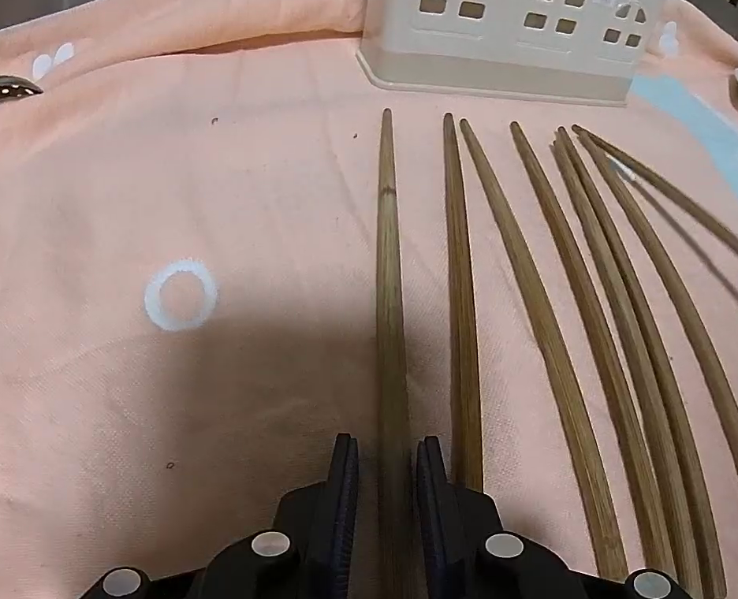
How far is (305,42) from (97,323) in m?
0.236

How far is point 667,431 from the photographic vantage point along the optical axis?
134 mm

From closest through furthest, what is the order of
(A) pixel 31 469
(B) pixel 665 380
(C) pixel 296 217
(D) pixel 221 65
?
1. (A) pixel 31 469
2. (B) pixel 665 380
3. (C) pixel 296 217
4. (D) pixel 221 65

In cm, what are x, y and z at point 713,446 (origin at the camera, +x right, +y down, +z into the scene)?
(12.1, 5.0, 13.3)

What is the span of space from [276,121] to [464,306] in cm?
13.1

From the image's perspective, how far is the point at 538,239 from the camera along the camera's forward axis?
0.618 feet

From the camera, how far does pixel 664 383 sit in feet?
0.483

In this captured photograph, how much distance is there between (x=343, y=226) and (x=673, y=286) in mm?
142

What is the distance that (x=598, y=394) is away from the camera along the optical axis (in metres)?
0.145

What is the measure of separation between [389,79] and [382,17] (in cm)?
3.8

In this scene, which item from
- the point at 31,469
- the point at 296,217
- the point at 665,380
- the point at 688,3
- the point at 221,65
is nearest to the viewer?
the point at 31,469

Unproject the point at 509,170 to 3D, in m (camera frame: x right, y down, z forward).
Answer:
(0.066, -0.062, 0.218)

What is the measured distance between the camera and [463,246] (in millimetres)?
177

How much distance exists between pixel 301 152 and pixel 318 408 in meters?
0.121

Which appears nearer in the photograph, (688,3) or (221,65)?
(221,65)

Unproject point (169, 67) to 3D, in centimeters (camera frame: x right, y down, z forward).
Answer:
(-11.7, -13.7, 24.5)

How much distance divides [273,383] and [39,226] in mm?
127

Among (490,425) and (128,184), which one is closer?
(490,425)

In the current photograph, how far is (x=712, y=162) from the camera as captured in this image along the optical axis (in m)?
0.272

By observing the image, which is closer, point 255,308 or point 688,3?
point 255,308

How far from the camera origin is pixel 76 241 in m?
0.164

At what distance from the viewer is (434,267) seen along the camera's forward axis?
0.171m

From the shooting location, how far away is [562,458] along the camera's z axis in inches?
5.07
